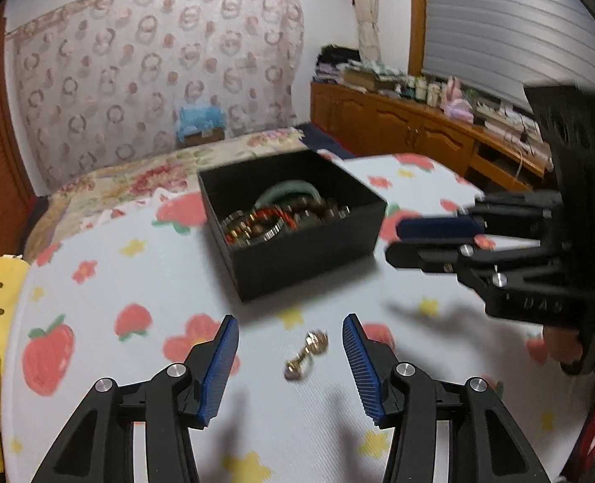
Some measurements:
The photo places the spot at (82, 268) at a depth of 20.7 centimeters.
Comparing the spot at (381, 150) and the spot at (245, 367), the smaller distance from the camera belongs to the spot at (245, 367).
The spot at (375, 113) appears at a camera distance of 150.8 centimeters.
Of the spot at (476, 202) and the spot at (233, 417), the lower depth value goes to the spot at (233, 417).
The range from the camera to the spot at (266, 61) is 167.6 centimeters.
